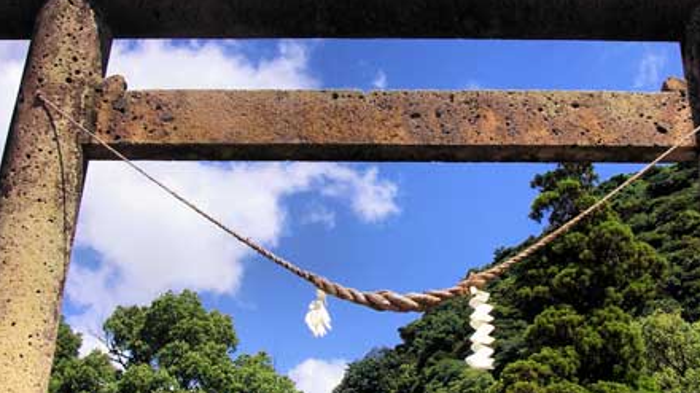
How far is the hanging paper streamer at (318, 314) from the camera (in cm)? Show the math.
Edges: (316, 291), (326, 335)
Actual size ≈ 25.0 cm
Size in pixels = √((326 - 316)² + (335 - 291)²) = 45 px
Focal length ≈ 940 px
Depth = focal length · actual size / size in pixels = 940 · 25.0 / 45 = 522.2 cm
